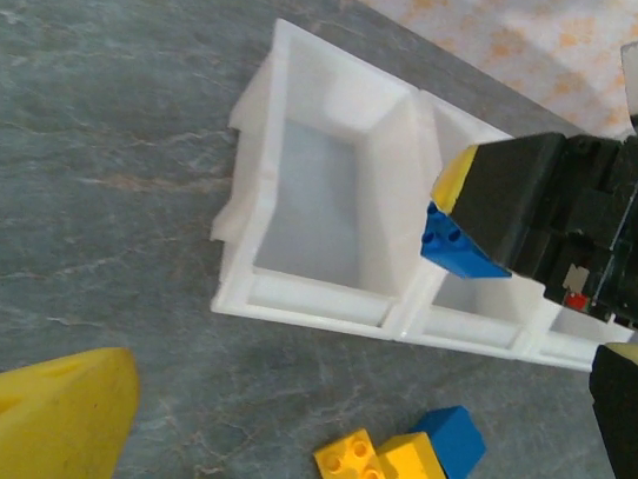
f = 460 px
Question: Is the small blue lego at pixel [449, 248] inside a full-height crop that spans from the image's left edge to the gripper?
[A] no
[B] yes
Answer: [A] no

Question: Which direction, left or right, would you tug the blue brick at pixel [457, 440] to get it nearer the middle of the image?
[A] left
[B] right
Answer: [A] left

